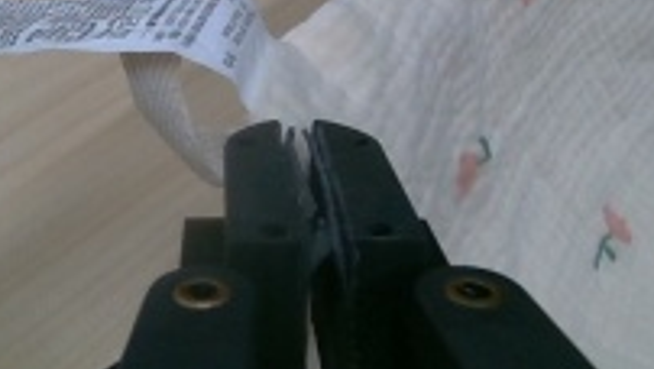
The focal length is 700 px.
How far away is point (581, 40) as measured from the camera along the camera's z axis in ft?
0.903

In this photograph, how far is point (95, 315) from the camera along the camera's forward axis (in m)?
0.195

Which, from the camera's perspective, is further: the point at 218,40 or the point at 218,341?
the point at 218,40

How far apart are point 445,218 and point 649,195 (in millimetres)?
100

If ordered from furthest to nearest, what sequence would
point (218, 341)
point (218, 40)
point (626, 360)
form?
point (626, 360), point (218, 40), point (218, 341)

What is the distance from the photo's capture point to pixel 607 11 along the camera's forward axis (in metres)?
0.282

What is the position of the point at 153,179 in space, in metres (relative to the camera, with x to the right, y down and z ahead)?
(-0.058, -0.002, 0.230)

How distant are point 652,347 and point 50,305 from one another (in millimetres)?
184

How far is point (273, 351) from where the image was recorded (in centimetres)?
8.0

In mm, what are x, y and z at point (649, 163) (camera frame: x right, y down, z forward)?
(121, -9, 287)

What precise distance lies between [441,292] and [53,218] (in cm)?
16.8

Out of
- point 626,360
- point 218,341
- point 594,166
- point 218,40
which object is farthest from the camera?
point 594,166

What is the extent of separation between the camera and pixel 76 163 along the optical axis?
22.7cm

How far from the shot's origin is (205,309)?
2.72 inches

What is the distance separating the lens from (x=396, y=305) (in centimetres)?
7.9

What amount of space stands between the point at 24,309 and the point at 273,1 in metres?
0.180

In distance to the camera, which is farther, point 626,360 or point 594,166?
point 594,166

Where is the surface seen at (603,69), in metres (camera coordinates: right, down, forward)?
(0.106, -0.045, 0.288)

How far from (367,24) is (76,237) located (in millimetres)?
110

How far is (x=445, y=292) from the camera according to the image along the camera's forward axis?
0.074 metres

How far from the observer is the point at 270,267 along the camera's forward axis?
0.256 feet
